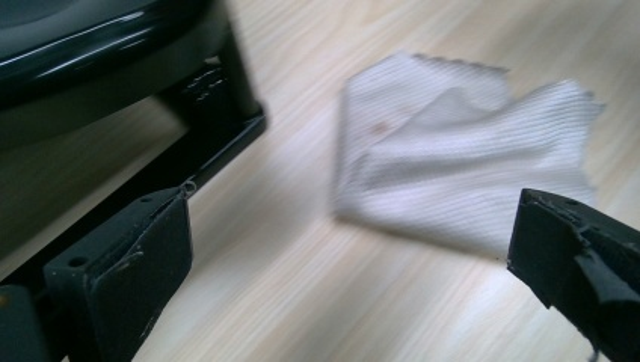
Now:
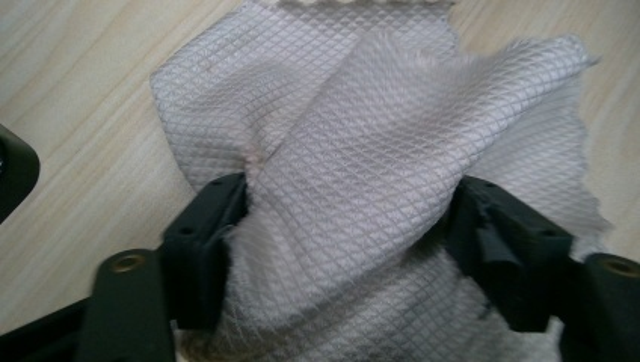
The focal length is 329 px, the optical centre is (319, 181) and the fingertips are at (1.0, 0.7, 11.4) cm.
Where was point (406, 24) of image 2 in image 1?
[481, 77]
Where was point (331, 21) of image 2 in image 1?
[438, 69]
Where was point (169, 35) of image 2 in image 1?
[344, 59]
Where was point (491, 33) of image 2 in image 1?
[526, 89]
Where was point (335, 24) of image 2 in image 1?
[440, 71]
